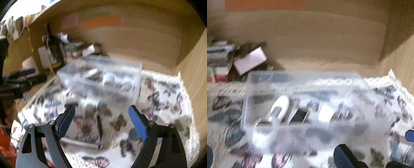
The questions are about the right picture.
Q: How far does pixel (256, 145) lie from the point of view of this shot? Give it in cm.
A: Roughly 19.5 cm
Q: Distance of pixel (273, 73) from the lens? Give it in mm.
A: Roughly 310 mm
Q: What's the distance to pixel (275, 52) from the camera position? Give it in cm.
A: Roughly 41.1 cm
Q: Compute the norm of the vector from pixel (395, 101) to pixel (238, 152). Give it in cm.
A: Roughly 45.9 cm
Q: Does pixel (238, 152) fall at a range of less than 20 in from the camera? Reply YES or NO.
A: YES
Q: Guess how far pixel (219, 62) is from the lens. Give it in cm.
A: Roughly 26.1 cm
